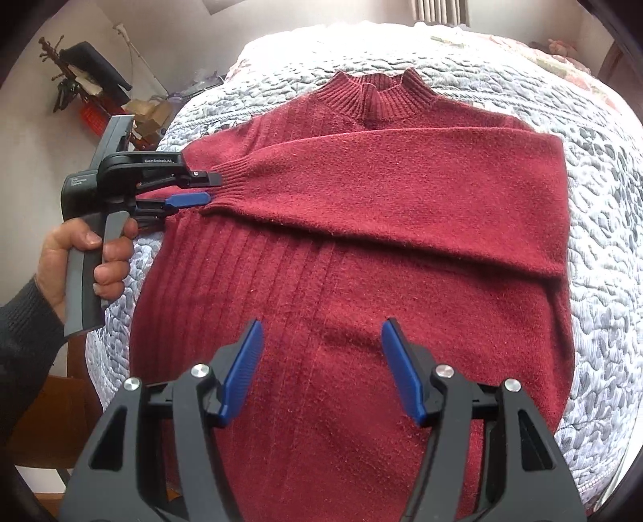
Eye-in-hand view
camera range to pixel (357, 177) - 23.5 centimeters.
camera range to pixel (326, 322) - 19.9 centimeters.
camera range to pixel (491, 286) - 16.9 centimeters.
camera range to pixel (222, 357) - 8.7 centimeters.
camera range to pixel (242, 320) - 21.9 centimeters.
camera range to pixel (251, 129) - 30.2 centimeters.
